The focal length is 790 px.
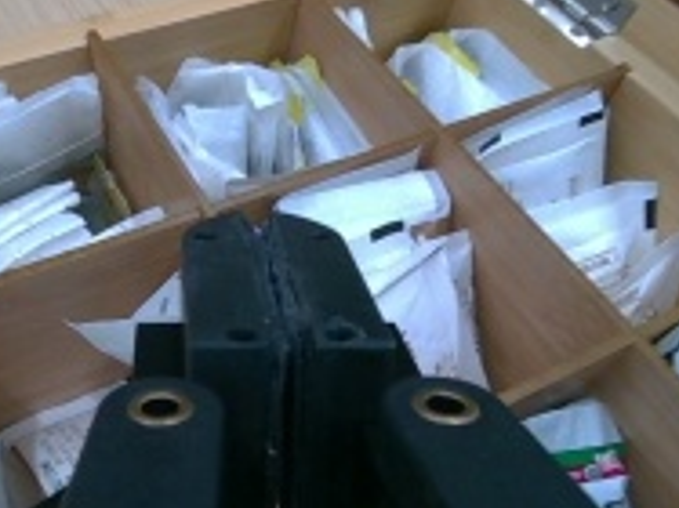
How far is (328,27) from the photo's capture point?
0.241m

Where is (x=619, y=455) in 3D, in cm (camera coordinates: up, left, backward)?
(-4.5, -6.1, -19.4)

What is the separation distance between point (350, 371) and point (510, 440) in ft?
0.053

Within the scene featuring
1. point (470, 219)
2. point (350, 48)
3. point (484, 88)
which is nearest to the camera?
point (470, 219)

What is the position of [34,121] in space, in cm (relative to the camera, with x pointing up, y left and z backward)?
(3.5, 8.1, -20.0)

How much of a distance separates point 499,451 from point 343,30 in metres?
0.188

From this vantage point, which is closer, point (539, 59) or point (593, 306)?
point (593, 306)

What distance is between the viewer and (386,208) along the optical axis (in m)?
0.207

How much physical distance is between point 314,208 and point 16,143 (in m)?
0.081

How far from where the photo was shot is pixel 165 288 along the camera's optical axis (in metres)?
0.195

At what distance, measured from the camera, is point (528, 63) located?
27.1 centimetres

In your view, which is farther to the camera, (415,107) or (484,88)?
(484,88)

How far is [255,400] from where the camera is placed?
0.078 m

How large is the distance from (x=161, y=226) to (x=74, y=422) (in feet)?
0.210

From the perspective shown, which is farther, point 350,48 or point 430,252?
point 350,48

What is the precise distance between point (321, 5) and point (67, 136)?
3.45 inches

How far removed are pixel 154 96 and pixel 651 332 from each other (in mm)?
141

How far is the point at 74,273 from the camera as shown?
6.74 inches

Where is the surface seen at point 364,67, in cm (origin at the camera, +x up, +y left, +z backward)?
(5.5, -0.7, -23.3)

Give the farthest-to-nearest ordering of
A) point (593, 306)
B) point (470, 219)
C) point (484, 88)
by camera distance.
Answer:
point (484, 88) → point (470, 219) → point (593, 306)

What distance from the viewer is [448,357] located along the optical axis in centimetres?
20.9

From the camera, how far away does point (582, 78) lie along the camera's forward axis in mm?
257

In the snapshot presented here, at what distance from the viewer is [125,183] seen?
0.219 m
